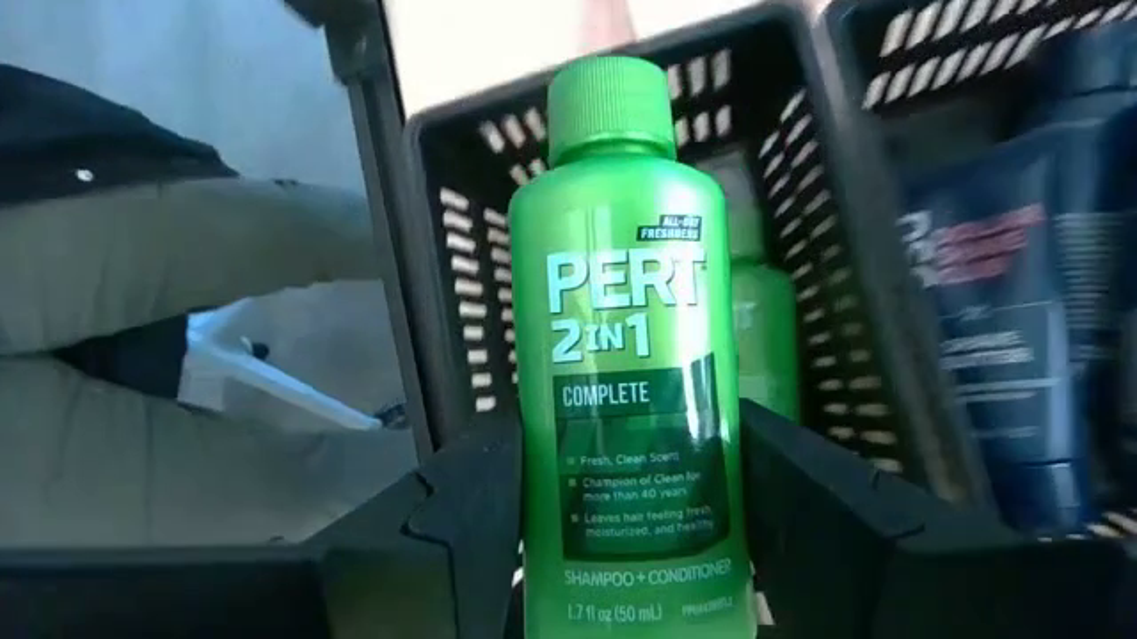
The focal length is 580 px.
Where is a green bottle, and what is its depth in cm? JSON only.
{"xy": [636, 560], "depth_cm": 8.1}
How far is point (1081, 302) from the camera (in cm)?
15.0
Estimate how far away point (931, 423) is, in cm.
12.8
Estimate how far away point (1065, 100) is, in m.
0.16
